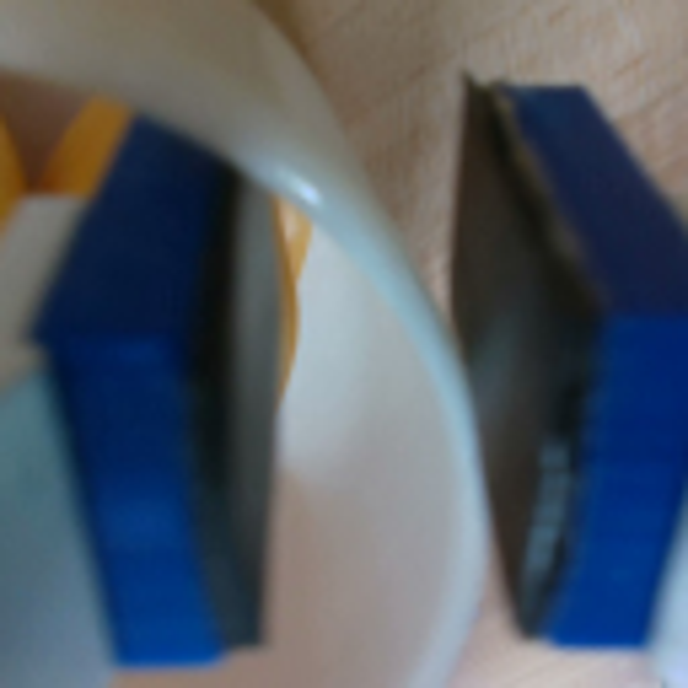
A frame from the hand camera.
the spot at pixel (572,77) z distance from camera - 113 millimeters
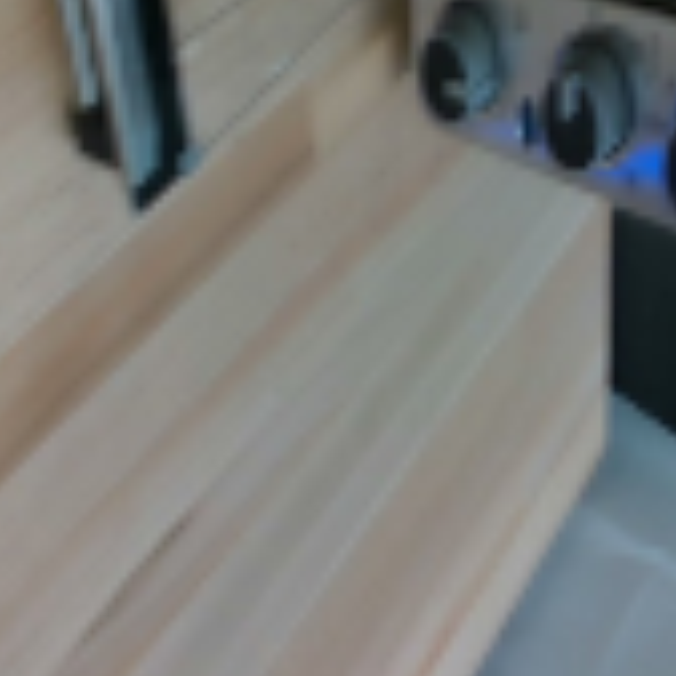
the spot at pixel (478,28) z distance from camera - 438 millimeters
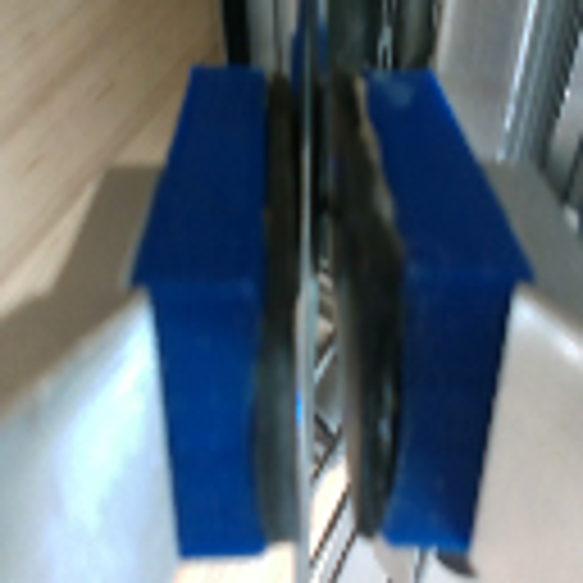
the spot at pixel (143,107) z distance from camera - 175 millimeters
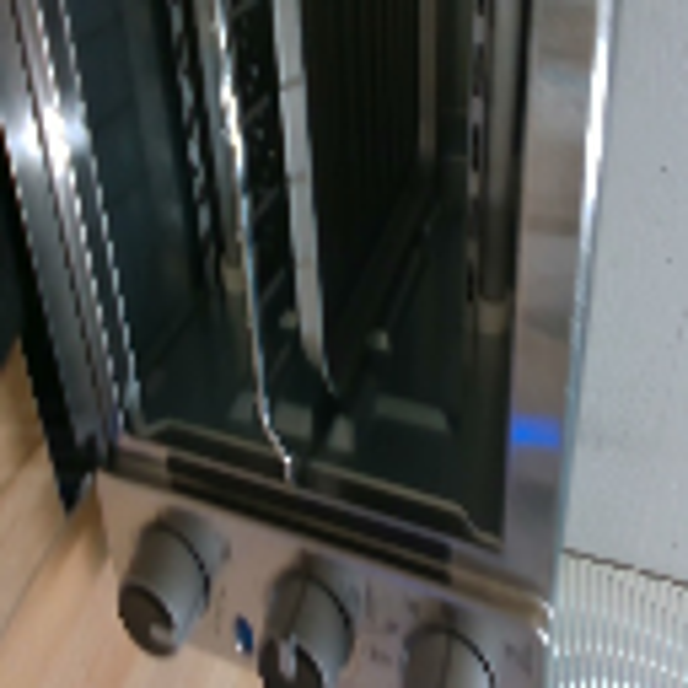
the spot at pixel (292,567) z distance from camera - 261 millimeters
